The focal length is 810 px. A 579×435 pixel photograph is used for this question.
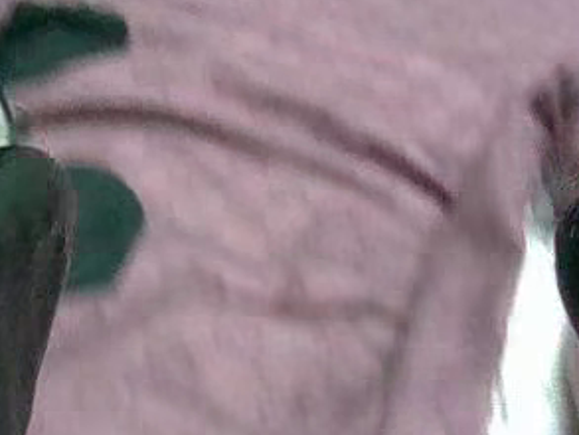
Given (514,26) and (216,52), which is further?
(514,26)

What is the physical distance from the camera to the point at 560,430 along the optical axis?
0.204 metres

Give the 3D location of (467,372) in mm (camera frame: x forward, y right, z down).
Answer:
(224, 48, 42)

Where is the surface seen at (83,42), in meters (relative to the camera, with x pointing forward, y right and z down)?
(0.391, -0.102, -0.087)

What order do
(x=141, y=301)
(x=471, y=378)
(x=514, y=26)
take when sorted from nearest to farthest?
(x=471, y=378)
(x=141, y=301)
(x=514, y=26)

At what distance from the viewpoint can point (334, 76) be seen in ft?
1.285

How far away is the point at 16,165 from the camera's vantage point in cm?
9.1

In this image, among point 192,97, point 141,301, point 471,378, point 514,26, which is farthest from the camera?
point 514,26

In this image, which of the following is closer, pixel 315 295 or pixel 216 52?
pixel 315 295

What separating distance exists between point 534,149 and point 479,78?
0.417ft

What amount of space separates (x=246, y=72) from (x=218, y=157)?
0.187 ft

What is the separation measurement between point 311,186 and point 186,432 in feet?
0.452

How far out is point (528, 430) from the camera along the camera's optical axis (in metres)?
0.204

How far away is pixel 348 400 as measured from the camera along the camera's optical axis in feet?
0.824

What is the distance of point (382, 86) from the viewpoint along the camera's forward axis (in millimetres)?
393

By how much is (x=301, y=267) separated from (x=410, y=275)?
0.041m

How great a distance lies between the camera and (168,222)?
30.2cm

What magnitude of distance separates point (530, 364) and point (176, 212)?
145 millimetres

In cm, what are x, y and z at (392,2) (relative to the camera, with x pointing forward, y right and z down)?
(46.7, 6.0, -12.7)

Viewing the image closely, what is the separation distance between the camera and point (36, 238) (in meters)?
0.086

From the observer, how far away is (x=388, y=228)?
318 mm

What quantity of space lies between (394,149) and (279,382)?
0.447 feet

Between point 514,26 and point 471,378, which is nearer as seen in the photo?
point 471,378
